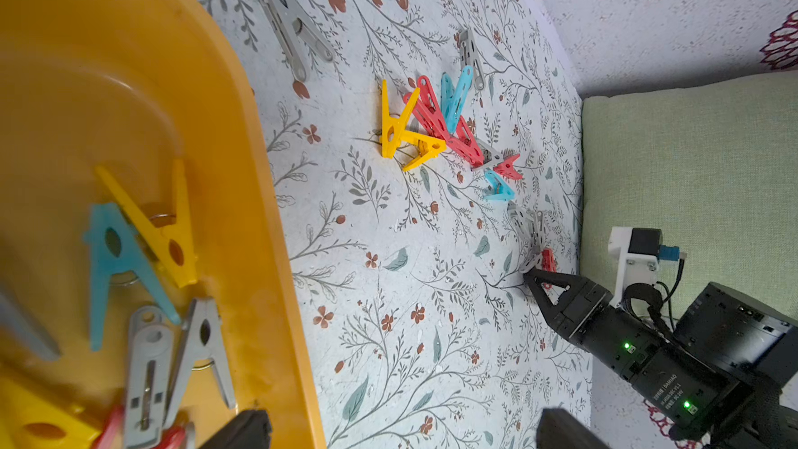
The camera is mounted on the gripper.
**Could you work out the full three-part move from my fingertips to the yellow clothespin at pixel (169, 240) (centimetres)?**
left by 11.2 cm, up by 3.0 cm and forward by 6.6 cm

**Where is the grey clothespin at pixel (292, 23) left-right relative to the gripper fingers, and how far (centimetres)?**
left by 7.6 cm

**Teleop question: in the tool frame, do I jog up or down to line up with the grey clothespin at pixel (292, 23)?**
up

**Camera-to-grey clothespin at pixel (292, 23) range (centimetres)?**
19.6 cm

